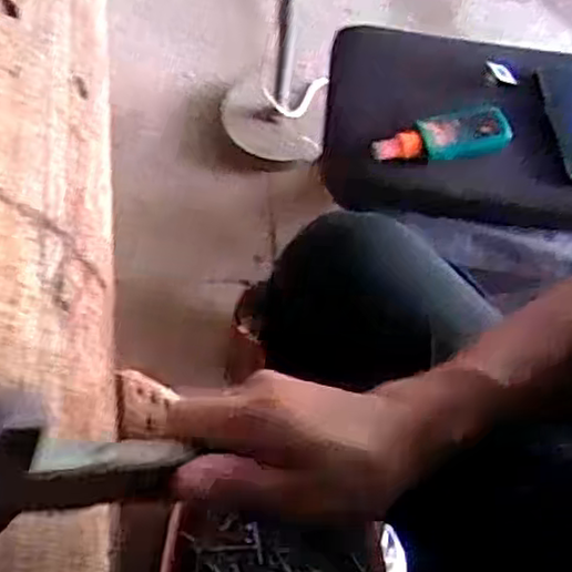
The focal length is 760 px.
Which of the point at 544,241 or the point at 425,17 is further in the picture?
the point at 425,17

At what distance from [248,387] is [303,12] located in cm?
98.1

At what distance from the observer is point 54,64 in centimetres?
55.6

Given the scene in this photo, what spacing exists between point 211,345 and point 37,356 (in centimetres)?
58.9

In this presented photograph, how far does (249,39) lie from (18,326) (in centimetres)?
108.2

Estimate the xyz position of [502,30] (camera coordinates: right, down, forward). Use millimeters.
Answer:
(371, -437, 1301)

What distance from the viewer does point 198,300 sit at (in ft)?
3.484

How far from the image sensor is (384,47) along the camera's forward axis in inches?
36.42

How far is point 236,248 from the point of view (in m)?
1.098

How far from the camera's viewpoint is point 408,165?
2.736 feet

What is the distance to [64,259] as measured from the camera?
1.628 ft

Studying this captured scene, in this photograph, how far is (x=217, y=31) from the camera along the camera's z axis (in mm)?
1361

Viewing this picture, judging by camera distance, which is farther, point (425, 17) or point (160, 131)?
point (425, 17)

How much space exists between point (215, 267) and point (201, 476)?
2.426 ft

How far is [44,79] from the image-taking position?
21.10 inches

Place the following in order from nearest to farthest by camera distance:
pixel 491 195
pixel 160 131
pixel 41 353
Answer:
pixel 41 353 < pixel 491 195 < pixel 160 131

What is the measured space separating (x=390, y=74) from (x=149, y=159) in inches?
15.58

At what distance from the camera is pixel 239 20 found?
1.372 m

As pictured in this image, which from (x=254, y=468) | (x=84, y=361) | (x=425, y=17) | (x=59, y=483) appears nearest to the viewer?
(x=59, y=483)

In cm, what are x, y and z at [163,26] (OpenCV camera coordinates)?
(-20.6, -43.6, 128.6)

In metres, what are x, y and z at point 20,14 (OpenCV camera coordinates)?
(-0.182, -0.186, 0.528)

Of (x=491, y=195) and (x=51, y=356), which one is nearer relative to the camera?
(x=51, y=356)

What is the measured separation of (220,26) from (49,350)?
3.387 ft
